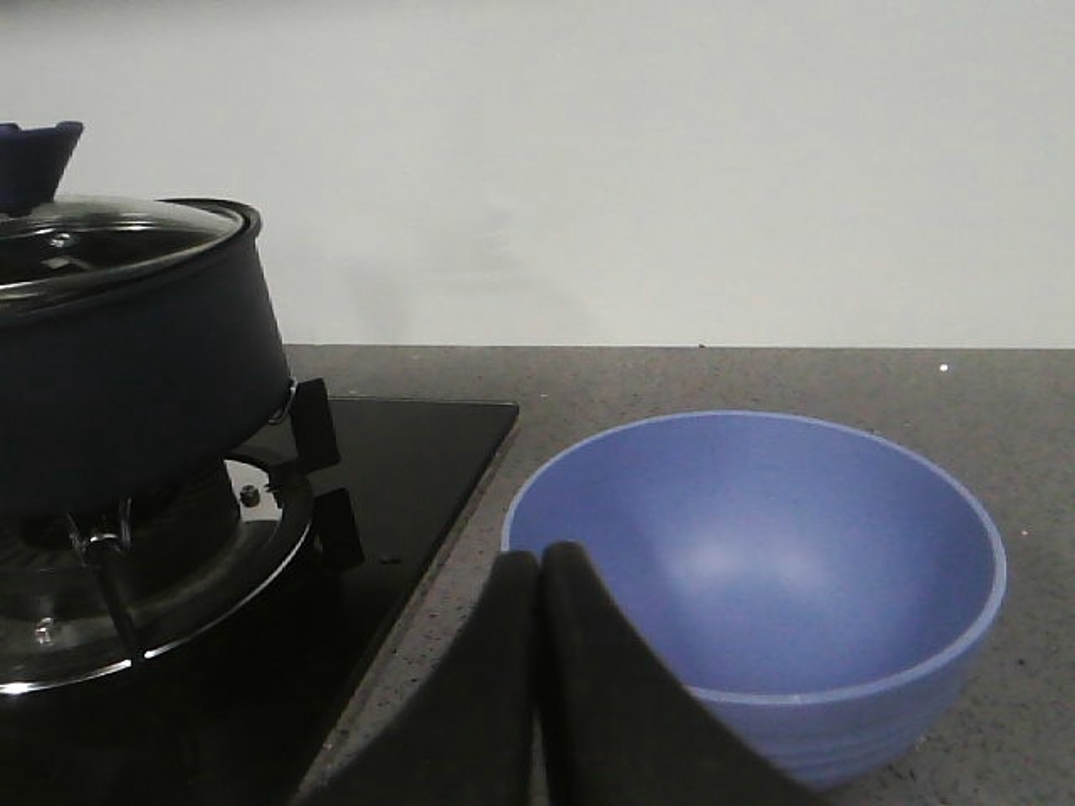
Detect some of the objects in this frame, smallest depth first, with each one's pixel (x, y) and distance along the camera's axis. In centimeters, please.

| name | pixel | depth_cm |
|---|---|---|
| black pot with lid | [140, 341] | 29.3 |
| blue bowl | [827, 590] | 29.9 |
| black gas stove | [204, 654] | 32.2 |

